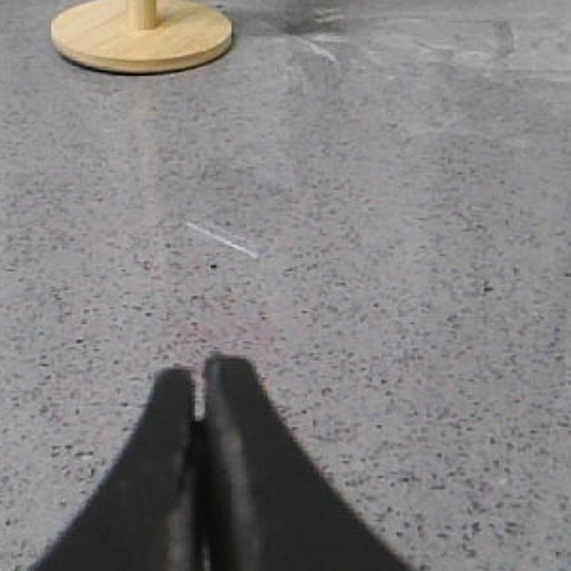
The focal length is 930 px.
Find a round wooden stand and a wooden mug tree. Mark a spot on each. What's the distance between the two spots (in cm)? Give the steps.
Round wooden stand: at (93, 36), depth ≈ 63.8 cm
Wooden mug tree: at (145, 31), depth ≈ 64.8 cm
Difference in the image plane ≈ 3.5 cm
Depth difference = 64.8 - 63.8 = 1.0 cm
Straight-line distance = sqrt(difference in the image plane^2 + depth difference^2) = sqrt(3.5^2 + 1.0^2) = 3.6 cm
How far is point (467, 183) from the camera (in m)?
0.472
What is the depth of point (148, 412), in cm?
9.9
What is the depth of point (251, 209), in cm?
45.0
